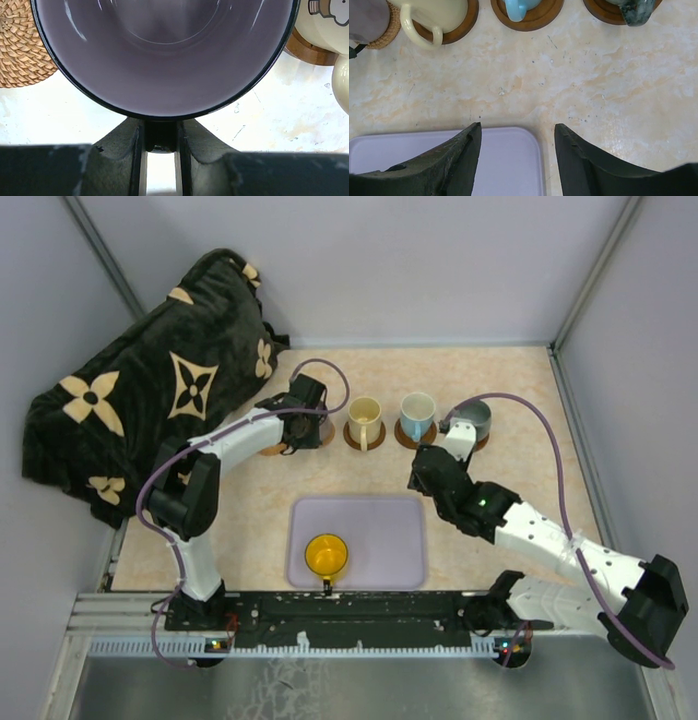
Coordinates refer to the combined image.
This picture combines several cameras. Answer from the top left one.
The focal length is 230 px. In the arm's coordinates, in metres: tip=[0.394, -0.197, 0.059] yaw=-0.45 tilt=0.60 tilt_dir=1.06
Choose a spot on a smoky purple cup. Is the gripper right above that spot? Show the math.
Smoky purple cup: pixel (164, 21)
Where the gripper would land: (162, 105)
Error right in the picture ≈ 0.002 m
Error up in the picture ≈ 0.051 m
Picture right, in the arm's axes = (cos(yaw), sin(yaw)) = (cos(-0.45), sin(-0.45)) = (0.900, -0.435)
Picture up, in the arm's axes = (-sin(yaw), cos(yaw)) = (0.435, 0.900)
Move = error right × picture right + error up × picture up = 0.002 × (0.900, -0.435) + 0.051 × (0.435, 0.900) = (0.024, 0.045) m
Goal = tip + move = (0.394, -0.197) + (0.024, 0.045) = (0.418, -0.152) m
Length of the move = √(0.024² + 0.045²) = 0.051 m
Lined up (within 0.02 m)? 0.051 ≥ 0.02, so no
